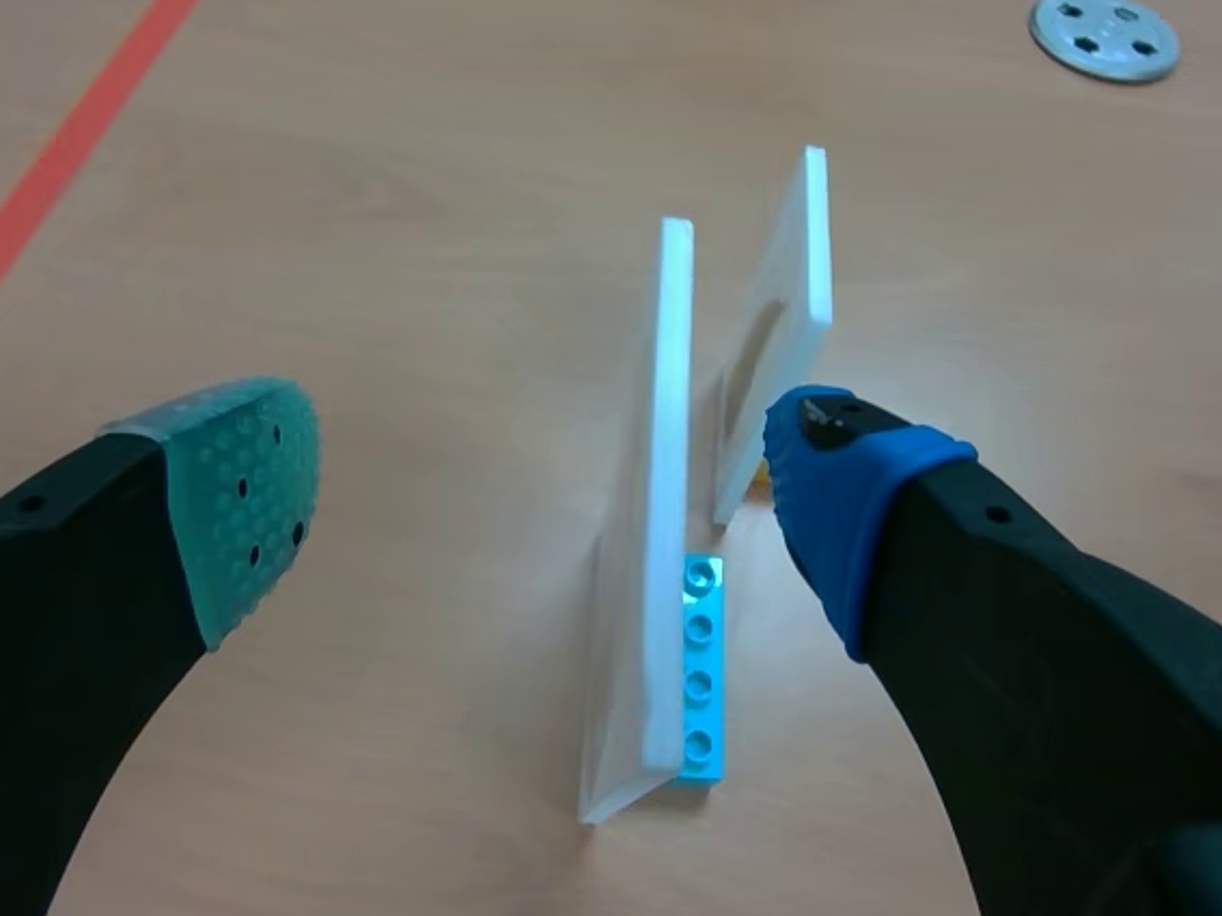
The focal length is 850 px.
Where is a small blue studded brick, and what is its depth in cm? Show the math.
Location: (703, 671)
Endpoints: (700, 781), (707, 557)
Apparent size = sqrt((707 - 700)^2 + (781 - 557)^2) = 224 px
True size: about 6.7 cm
Distance from the camera = focal length * true size / apparent size = 850 * 6.7 / 224 = 25.4 cm
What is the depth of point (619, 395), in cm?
32.8
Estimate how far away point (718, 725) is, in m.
0.249
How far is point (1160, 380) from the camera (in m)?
0.351
